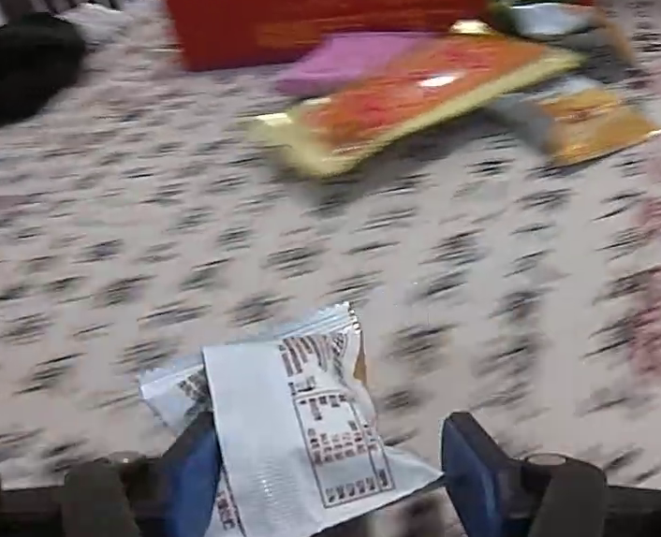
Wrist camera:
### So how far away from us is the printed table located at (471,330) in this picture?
227 mm

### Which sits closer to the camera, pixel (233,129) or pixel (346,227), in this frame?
Pixel (346,227)

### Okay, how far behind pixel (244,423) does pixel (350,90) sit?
228 mm

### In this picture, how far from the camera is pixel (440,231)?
278 mm

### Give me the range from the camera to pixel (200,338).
256 mm

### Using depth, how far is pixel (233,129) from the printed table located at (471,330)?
240 mm

